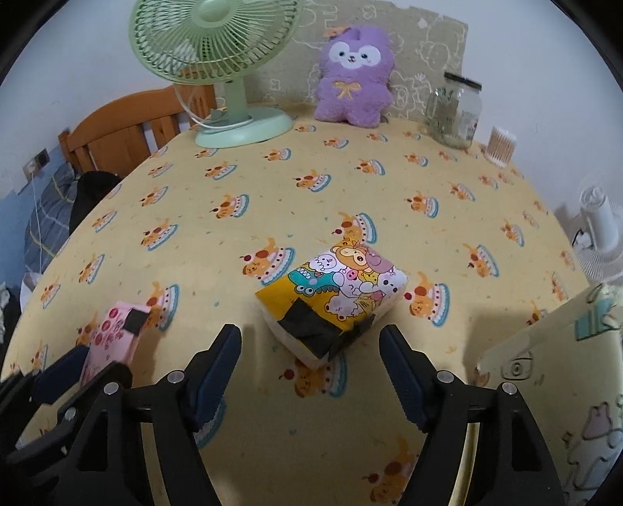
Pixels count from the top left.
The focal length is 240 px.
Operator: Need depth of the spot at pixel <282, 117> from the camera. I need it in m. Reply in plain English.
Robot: Depth: 0.346 meters.
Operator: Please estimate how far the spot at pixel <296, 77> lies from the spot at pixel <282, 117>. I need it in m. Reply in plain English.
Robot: ~0.167 meters
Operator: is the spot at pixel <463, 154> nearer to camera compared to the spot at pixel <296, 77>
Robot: Yes
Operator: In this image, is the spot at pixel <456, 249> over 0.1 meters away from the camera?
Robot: Yes
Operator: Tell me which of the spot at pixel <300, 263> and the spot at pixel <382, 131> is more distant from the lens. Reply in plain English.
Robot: I think the spot at pixel <382, 131>.
